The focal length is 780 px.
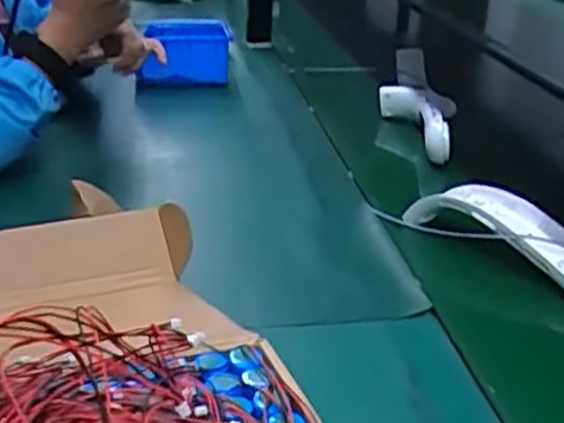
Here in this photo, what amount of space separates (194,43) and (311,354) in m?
0.666

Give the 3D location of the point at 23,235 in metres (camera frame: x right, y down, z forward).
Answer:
(-0.200, 0.019, 0.603)

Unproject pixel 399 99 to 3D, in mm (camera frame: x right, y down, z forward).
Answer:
(157, -150, 1048)

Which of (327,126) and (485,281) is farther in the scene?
(327,126)

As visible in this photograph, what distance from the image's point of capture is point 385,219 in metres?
0.747

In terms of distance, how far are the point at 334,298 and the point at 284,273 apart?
0.073 meters

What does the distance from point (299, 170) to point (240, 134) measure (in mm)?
143

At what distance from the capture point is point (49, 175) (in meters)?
0.768

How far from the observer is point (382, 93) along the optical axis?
104.0cm

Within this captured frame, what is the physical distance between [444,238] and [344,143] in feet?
1.251

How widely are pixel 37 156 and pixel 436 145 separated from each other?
436 millimetres

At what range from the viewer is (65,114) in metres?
0.953

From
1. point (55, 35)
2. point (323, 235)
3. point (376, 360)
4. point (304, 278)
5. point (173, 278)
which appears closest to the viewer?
point (376, 360)

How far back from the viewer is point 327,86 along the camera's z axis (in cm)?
114.2

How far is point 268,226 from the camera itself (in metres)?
0.743

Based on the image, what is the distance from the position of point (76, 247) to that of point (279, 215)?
0.223 metres

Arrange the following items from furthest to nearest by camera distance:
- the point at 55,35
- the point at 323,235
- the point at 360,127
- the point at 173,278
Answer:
the point at 360,127, the point at 55,35, the point at 323,235, the point at 173,278

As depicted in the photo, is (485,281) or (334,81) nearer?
(485,281)

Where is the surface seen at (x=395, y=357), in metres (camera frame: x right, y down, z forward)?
(0.078, 0.100, 0.537)

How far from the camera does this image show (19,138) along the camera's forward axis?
2.548 feet

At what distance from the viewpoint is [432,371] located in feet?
1.699

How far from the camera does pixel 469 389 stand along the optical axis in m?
0.499

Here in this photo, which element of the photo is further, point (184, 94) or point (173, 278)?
point (184, 94)
